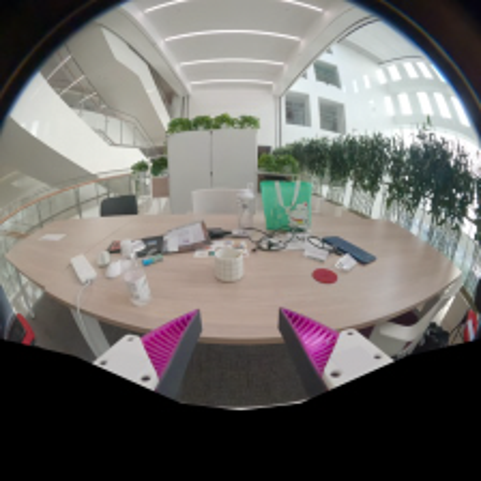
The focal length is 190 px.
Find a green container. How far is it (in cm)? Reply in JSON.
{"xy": [286, 207], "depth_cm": 90.1}
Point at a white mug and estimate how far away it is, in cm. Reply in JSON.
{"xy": [228, 260], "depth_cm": 52.5}
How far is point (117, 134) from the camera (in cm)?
381.4
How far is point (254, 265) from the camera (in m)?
0.65
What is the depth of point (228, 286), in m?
0.53
